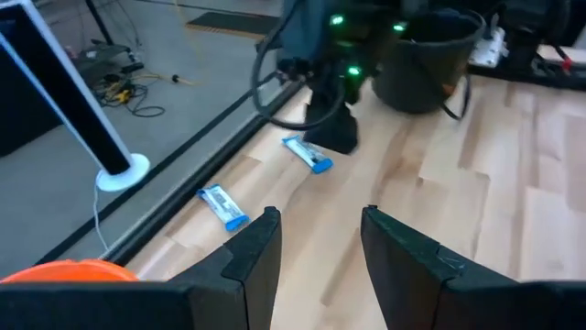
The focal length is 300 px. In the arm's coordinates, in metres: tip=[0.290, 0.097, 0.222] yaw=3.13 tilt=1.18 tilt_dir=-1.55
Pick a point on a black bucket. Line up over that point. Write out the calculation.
Black bucket: at (430, 60)
Spot straight below the gripper: below the picture
Offset right in the picture ≈ 0.179 m
Offset up in the picture ≈ 0.357 m
Picture right, in the arm's axes = (cos(yaw), sin(yaw)) = (cos(3.13), sin(3.13)) = (-1.000, 0.012)
Picture up, in the arm's axes = (-sin(yaw), cos(yaw)) = (-0.012, -1.000)
Move = offset right × picture right + offset up × picture up = 0.179 × (-1.000, 0.012) + 0.357 × (-0.012, -1.000) = (-0.183, -0.355) m
Target = tip + move = (0.290, 0.097) + (-0.183, -0.355) = (0.107, -0.258) m
Distance to move = √((-0.183)² + (-0.355)²) = 0.399 m
Lined up before the move (within 0.02 m)? 0.399 ≥ 0.02, so no
